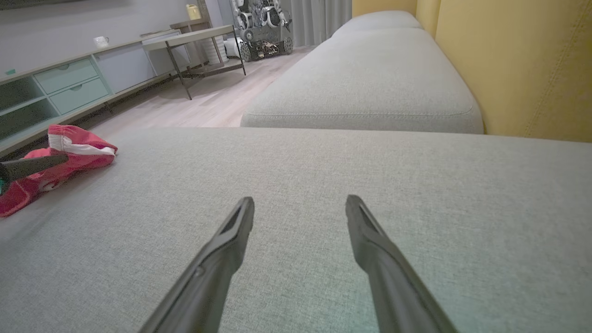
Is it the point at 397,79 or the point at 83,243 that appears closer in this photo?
the point at 83,243

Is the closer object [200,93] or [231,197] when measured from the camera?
[231,197]

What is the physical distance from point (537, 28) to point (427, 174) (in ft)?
1.109

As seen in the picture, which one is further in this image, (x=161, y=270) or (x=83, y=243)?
(x=83, y=243)

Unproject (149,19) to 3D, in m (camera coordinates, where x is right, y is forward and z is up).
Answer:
(-1.641, 2.459, 1.861)

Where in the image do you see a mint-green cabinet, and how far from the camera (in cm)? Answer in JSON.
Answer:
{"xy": [64, 83], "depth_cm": 157.9}

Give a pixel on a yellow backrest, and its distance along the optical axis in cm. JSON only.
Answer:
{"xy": [518, 69], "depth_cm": 36.6}

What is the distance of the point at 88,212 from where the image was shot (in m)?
0.264

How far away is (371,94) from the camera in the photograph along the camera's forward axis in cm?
49.7

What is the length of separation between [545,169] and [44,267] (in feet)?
1.654

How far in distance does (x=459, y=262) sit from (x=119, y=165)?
44.6 cm

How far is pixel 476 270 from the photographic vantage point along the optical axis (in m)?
0.145

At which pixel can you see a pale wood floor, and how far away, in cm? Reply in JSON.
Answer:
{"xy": [203, 101], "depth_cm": 187.2}

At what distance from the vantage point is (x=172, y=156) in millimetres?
348

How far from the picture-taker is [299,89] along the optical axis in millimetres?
581

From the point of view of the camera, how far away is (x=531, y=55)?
334 mm

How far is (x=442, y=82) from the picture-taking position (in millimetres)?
511

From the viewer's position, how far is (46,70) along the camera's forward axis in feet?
4.811

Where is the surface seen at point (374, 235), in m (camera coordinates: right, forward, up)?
(0.028, 0.082, -0.018)

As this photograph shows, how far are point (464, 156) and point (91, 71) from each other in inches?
98.64
